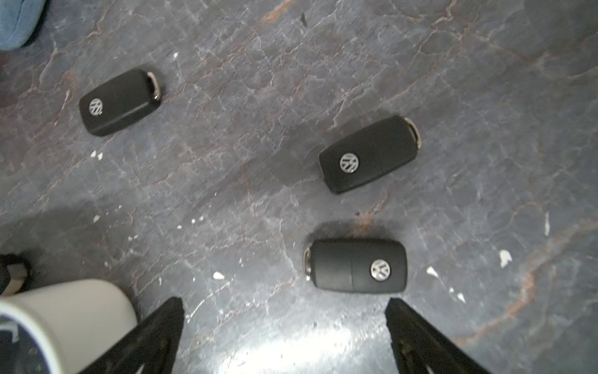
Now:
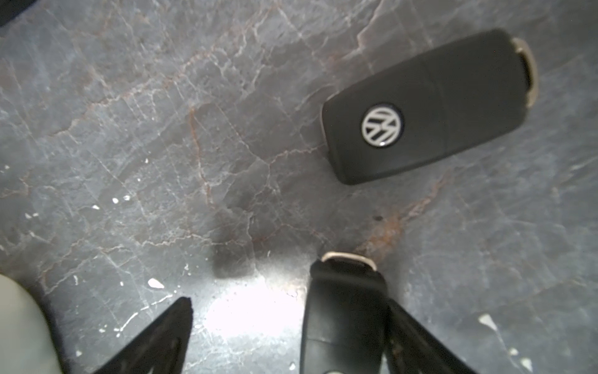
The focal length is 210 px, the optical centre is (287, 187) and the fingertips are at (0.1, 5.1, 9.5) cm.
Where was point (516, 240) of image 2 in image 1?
[435, 218]
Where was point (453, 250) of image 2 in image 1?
[402, 229]
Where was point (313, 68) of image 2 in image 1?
[311, 136]
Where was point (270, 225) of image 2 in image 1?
[294, 226]
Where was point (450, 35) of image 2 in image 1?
[378, 116]
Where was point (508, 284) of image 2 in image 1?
[437, 245]
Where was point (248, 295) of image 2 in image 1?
[281, 276]
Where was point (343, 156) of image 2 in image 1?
[332, 179]
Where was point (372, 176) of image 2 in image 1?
[348, 188]
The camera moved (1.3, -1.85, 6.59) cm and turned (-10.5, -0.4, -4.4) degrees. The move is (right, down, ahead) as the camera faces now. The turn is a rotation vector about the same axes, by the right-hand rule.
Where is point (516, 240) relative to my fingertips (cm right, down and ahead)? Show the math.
In image 1: (435, 218)
Lens distortion: small
With the camera's turn undone = (435, 218) rotated by (10.5, 0.4, 4.4) degrees = (434, 191)
Disparity in x = 434 - 516 = -82 px
Pixels from centre = 434 - 287 = 147 px
Depth = (focal length · move right - pixels from centre · move ahead) / disparity = (210 · 1.3 - 147 · 6.59) / (-82) = (273 - 968.73) / (-82) = -695.73 / (-82) = 8.5 cm
Right of the camera = (x - centre x) · depth / focal length = (516 - 287) · 8.5 / 210 = 9.3 cm
Down from the camera = (y - centre y) · depth / focal length = (240 - 187) · 8.5 / 210 = 2.1 cm
From the fingertips = (right, down, depth) - fingertips = (9.3, 2.1, 8.5) - (0.1, 5.1, 9.5) = (9.2, -3.0, -1.0) cm
Would closing now pinch that exact spot? no
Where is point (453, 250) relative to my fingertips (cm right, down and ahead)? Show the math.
In image 1: (402, 229)
Lens distortion: small
With the camera's turn undone = (402, 229) rotated by (10.5, 0.4, 4.4) degrees = (399, 199)
Disparity in x = 399 - 453 = -54 px
Pixels from centre = 399 - 287 = 112 px
Depth = (focal length · move right - pixels from centre · move ahead) / disparity = (210 · 1.3 - 112 · 6.59) / (-54) = (273 - 738.08) / (-54) = -465.08 / (-54) = 8.6 cm
Right of the camera ≈ 6.8 cm
Down from the camera ≈ 2.4 cm
From the fingertips = (right, down, depth) - fingertips = (6.8, 2.4, 8.6) - (0.1, 5.1, 9.5) = (6.7, -2.7, -0.9) cm
Would closing now pinch that exact spot? no
